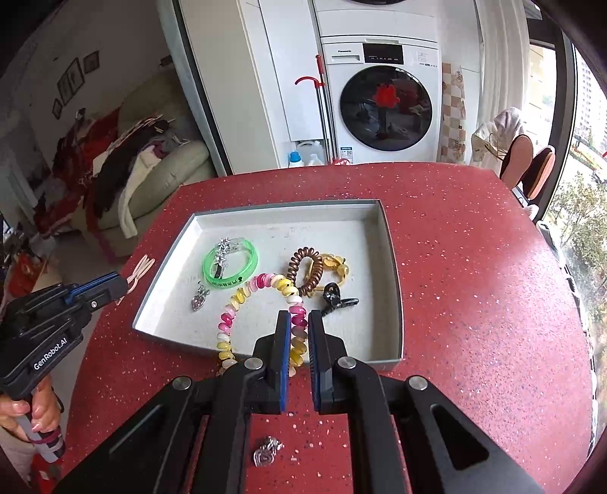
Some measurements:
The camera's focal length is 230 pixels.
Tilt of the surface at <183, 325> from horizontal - 2°
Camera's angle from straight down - 45°
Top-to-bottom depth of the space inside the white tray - 3cm
